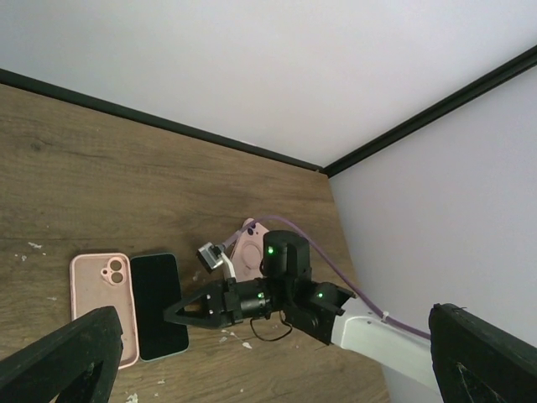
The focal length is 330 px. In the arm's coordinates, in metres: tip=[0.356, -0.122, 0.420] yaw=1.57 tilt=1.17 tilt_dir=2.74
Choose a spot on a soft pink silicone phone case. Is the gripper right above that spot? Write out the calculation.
Soft pink silicone phone case: pixel (99, 274)
Where the gripper would land: (13, 393)
Error right in the picture ≈ 0.048 m
Error up in the picture ≈ 0.143 m
Picture right, in the arm's axes = (cos(yaw), sin(yaw)) = (cos(1.57), sin(1.57)) = (0.001, 1.000)
Picture up, in the arm's axes = (-sin(yaw), cos(yaw)) = (-1.000, 0.001)
Move = error right × picture right + error up × picture up = 0.048 × (0.001, 1.000) + 0.143 × (-1.000, 0.001) = (-0.143, 0.048) m
Target = tip + move = (0.356, -0.122) + (-0.143, 0.048) = (0.213, -0.074) m
Distance to move = √((-0.143)² + 0.048²) = 0.151 m
Lined up (within 0.02 m)? 0.151 ≥ 0.02, so no
